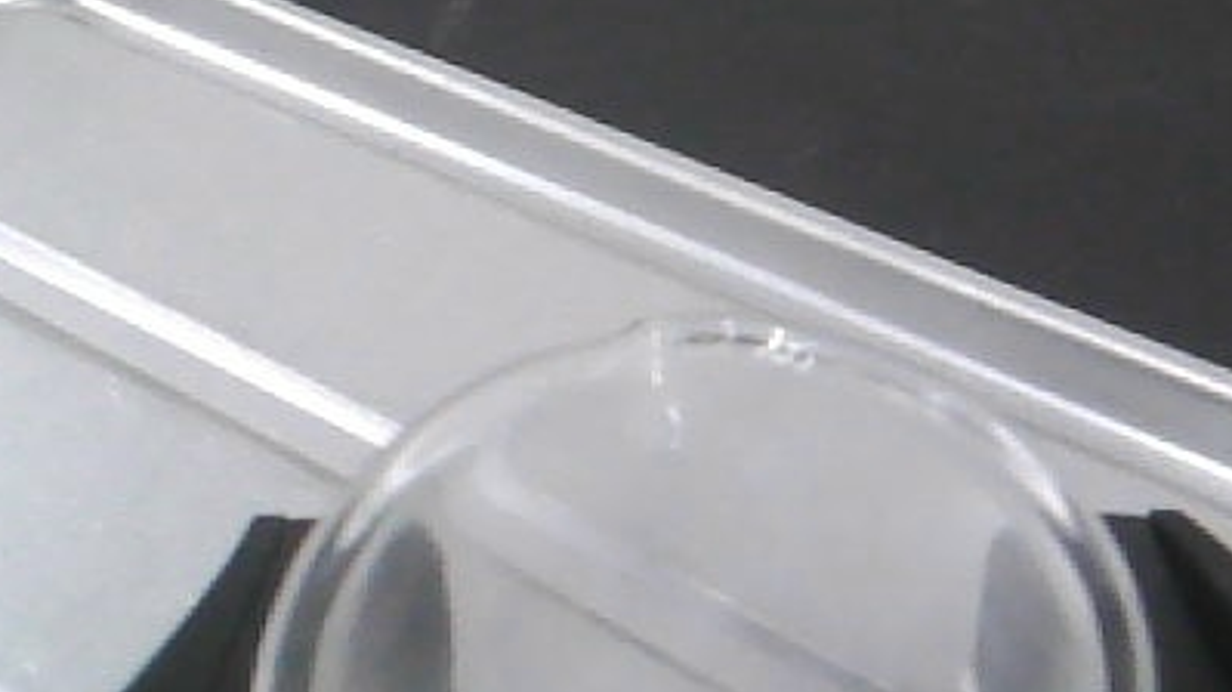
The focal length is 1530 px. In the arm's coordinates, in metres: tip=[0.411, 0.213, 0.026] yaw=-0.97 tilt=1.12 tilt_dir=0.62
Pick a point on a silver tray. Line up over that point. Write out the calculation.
Silver tray: at (112, 242)
Where the gripper would land: (718, 652)
Gap right in the picture ~ -0.079 m
Gap up in the picture ~ 0.075 m
Picture right, in the arm's axes = (cos(yaw), sin(yaw)) = (cos(-0.97), sin(-0.97)) = (0.565, -0.825)
Picture up, in the arm's axes = (-sin(yaw), cos(yaw)) = (0.825, 0.565)
Move = gap right * picture right + gap up * picture up = -0.079 * (0.565, -0.825) + 0.075 * (0.825, 0.565) = (0.017, 0.108) m
Target = tip + move = (0.411, 0.213) + (0.017, 0.108) = (0.428, 0.321) m
Length of the move = sqrt(0.017**2 + 0.108**2) = 0.109 m
Lined up already (within 0.02 m)? 0.109 >= 0.02, so no
